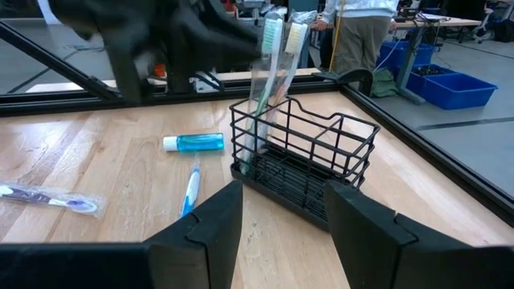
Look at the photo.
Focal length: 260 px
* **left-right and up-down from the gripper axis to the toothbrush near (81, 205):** left: 21.4 centimetres; down: 11.2 centimetres
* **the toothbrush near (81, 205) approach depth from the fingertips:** 15.8 centimetres
